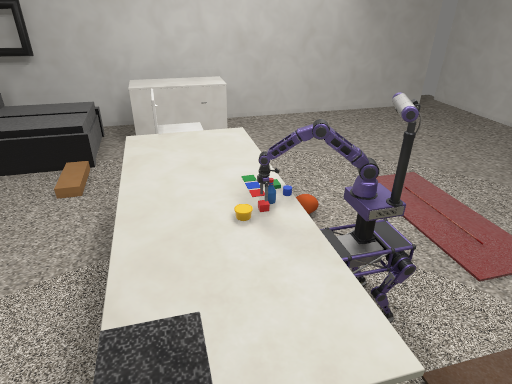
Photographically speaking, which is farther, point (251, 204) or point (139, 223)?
point (251, 204)

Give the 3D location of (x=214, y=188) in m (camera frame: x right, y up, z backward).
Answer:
(-0.283, 0.024, -2.430)

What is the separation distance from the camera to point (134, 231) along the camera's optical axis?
1975 mm

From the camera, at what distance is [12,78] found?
17.316 feet

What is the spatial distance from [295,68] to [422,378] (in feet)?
17.740

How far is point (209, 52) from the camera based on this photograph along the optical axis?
5836mm

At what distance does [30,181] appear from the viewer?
415.3 cm

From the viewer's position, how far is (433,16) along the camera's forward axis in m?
6.576

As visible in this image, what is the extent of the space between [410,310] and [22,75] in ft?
19.415

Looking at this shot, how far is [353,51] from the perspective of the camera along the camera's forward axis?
6480 mm

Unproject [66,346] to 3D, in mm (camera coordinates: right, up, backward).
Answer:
(-1170, -954, -2203)

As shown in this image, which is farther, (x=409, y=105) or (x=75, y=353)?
(x=75, y=353)

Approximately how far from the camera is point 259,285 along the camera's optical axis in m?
1.614

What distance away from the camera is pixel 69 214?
3535 mm

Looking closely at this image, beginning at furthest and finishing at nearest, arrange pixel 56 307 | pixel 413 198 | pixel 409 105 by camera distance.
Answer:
pixel 413 198, pixel 56 307, pixel 409 105

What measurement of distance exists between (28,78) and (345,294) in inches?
226.66

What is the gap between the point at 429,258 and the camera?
2.989 m

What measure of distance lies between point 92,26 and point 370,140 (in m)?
4.477

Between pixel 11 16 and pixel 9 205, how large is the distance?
298.2 cm

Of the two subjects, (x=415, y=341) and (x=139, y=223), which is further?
(x=415, y=341)

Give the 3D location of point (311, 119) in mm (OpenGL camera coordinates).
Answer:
(995, 1300, -6397)

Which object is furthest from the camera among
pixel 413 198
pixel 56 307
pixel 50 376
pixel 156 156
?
pixel 413 198

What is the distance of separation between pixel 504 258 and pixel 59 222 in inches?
156.27
